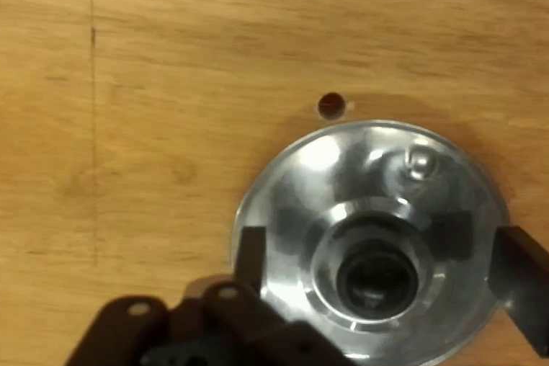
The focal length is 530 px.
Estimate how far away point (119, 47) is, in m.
0.18
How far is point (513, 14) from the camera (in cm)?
17.0
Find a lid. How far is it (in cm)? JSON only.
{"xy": [319, 171], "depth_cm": 18.1}
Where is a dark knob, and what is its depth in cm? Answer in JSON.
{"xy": [378, 282], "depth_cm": 17.8}
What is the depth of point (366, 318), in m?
0.18
